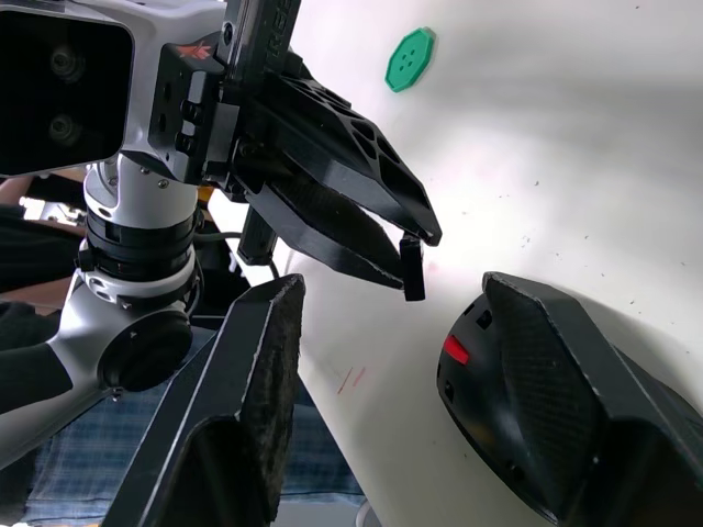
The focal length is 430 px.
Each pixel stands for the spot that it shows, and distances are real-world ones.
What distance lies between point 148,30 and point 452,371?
0.555 ft

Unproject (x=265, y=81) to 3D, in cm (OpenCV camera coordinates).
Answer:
(-2.6, -5.4, 13.1)

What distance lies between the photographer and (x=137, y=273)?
10.06 inches

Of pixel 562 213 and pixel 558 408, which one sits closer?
pixel 558 408

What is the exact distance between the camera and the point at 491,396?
0.165m

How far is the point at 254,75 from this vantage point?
0.127 m

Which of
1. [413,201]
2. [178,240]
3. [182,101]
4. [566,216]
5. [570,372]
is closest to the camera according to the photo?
[570,372]

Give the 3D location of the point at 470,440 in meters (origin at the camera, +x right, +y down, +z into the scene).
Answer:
(0.049, 0.075, 0.178)

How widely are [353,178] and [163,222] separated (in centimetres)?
17.3

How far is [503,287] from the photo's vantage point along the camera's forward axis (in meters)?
0.090

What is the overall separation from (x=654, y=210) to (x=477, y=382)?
0.304ft

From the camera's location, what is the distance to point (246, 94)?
12.9cm

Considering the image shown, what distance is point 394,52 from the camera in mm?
321

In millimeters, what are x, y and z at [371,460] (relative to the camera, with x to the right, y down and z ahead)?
(12, 115, 247)

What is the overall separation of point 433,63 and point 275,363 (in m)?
0.274

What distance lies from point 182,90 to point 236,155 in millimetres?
24

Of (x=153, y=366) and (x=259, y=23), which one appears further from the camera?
(x=153, y=366)

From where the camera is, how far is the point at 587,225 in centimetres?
17.8

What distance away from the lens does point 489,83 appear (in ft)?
0.798

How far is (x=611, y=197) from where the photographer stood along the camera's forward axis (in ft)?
0.565

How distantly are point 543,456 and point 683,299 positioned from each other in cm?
11.1

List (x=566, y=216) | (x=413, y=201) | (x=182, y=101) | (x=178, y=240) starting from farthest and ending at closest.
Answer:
(x=178, y=240) → (x=566, y=216) → (x=182, y=101) → (x=413, y=201)
